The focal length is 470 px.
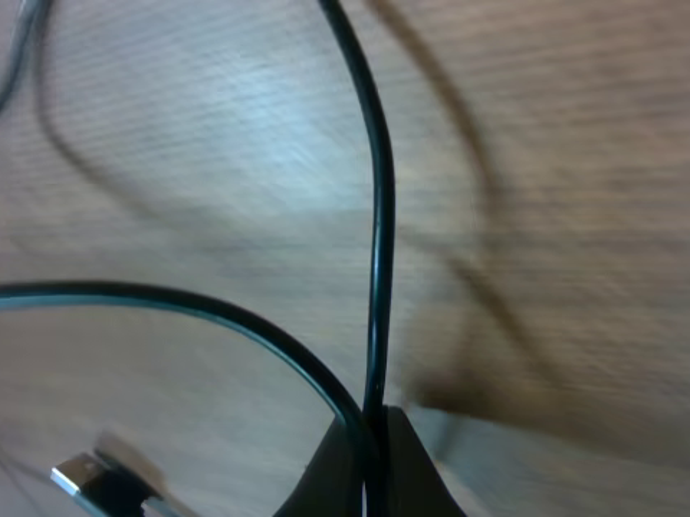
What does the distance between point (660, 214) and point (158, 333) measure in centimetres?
12.8

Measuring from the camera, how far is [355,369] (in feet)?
0.360

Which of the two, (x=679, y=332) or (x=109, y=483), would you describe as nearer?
(x=679, y=332)

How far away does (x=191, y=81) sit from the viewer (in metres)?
0.113

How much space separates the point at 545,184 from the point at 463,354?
3.8 cm

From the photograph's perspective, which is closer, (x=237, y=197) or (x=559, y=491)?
(x=559, y=491)

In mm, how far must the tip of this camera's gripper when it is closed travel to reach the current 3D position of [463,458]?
24

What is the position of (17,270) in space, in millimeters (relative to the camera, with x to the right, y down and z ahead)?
(-111, 4, 164)

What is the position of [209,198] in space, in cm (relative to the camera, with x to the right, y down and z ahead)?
(-3.4, -1.5, 11.9)

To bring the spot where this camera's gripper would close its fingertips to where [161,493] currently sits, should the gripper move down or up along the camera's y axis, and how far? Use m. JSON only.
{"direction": "down", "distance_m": 0.042}

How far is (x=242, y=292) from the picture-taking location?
0.121 meters

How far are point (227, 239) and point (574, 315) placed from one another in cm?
8.1

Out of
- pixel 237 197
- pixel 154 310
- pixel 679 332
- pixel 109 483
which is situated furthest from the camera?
pixel 109 483

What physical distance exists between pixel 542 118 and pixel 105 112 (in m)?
0.111

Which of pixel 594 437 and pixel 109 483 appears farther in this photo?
pixel 109 483

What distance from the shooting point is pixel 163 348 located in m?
0.139

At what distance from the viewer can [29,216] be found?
155 mm

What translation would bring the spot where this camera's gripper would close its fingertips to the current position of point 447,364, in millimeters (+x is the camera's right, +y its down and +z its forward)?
(16, -12, 4)

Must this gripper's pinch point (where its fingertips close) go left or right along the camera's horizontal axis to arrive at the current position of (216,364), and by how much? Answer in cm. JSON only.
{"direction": "left", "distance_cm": 4.1}

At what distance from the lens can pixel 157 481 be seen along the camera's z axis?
15.5cm

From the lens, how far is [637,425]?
0.274 ft

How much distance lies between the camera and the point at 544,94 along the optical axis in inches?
3.11

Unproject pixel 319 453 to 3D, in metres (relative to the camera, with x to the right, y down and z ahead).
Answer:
(-0.004, 0.030, 0.072)

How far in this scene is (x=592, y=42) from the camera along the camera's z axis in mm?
74

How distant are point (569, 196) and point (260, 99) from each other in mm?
68

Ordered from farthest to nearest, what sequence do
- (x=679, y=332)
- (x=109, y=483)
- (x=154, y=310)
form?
(x=109, y=483) → (x=154, y=310) → (x=679, y=332)
